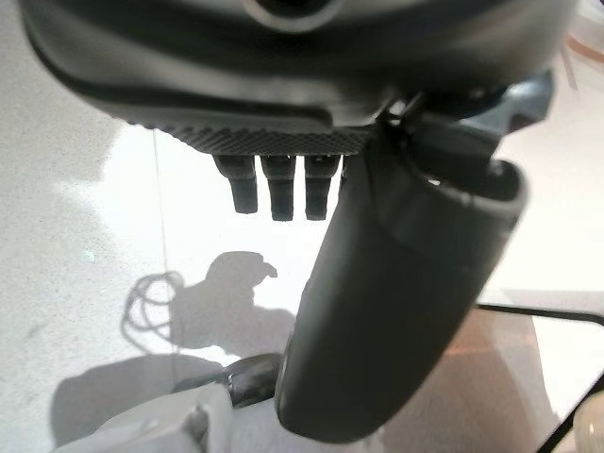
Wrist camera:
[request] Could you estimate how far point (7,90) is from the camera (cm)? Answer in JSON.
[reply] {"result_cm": 57}
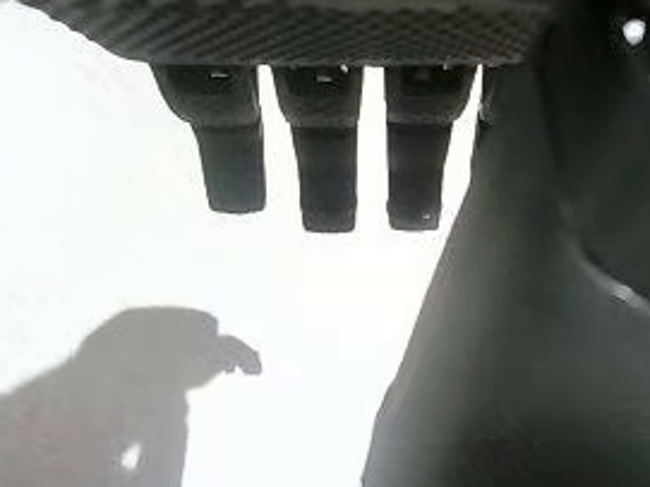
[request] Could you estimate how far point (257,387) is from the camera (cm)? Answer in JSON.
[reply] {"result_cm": 63}
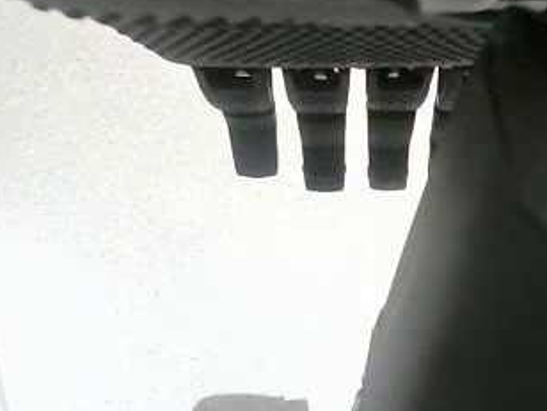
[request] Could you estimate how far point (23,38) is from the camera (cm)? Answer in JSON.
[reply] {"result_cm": 87}
